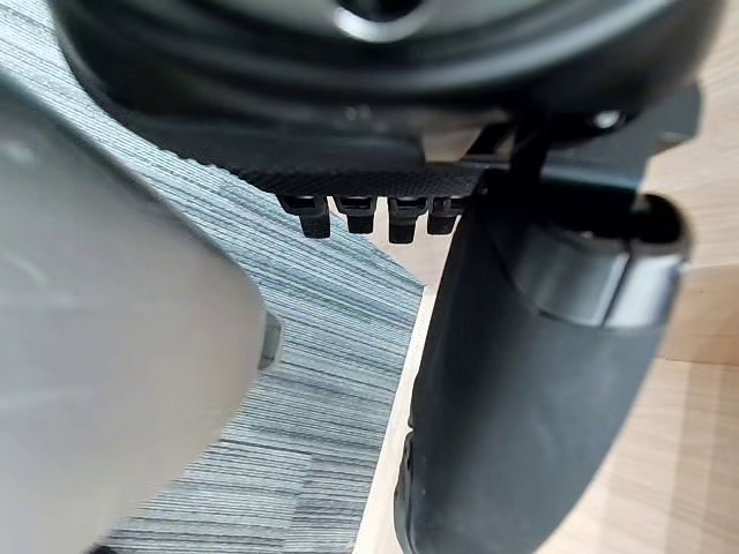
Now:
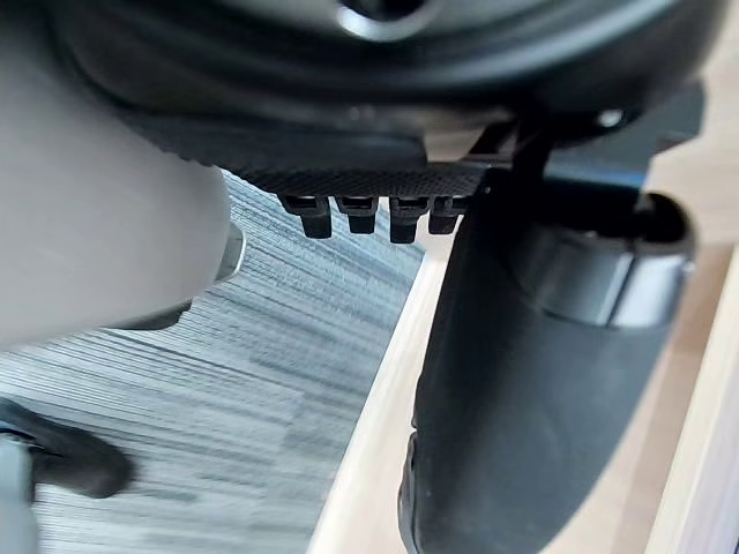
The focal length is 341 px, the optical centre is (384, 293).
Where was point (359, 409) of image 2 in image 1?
[372, 467]
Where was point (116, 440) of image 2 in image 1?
[107, 539]
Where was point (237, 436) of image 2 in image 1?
[242, 517]
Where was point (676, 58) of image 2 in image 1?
on the gripper
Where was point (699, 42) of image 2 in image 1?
on the gripper
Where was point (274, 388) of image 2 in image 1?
[279, 455]
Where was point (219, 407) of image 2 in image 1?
[221, 486]
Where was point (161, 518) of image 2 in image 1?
out of view
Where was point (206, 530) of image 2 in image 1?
out of view
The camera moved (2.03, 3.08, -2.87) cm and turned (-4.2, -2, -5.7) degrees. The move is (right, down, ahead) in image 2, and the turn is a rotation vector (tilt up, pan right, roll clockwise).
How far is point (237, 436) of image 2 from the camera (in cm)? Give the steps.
Same point in image 1: (242, 517)
Lens distortion: small
With the camera's turn undone = (242, 517) rotated by (4.2, 2, 5.7) degrees = (242, 466)
Parallax in y = 466 − 436 = 30 px
Pixels from centre = 466 − 293 = 173 px
Depth = (focal length × move down − pixels from centre × move ahead) ÷ parallax = (341 × 3.08 − 173 × (-2.87)) ÷ 30 = (1050.28 − (-496.51)) ÷ 30 = 1546.79 ÷ 30 = 51.6 cm
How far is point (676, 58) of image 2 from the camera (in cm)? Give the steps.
Same point in image 1: it moves with the camera, so can't triangulate
Depth by eye ≈ 4.2 cm
